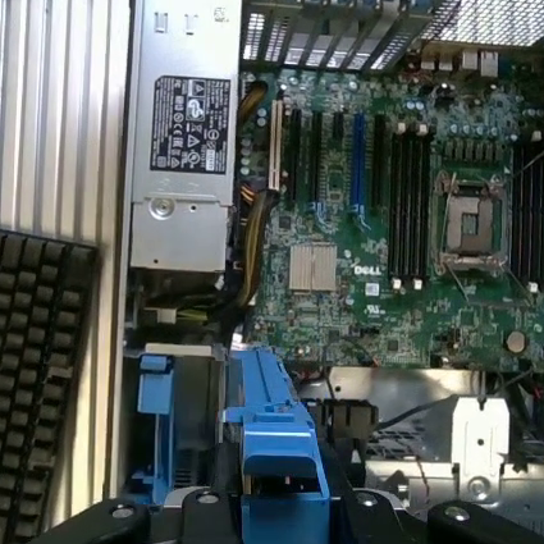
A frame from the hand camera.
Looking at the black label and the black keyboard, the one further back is the black keyboard.
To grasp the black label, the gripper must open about fifty-one millimetres.
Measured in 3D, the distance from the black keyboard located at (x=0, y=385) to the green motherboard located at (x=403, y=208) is four hundred seventeen millimetres.
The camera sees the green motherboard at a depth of four hundred ninety-four millimetres.
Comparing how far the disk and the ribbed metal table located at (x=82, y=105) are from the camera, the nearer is the disk.
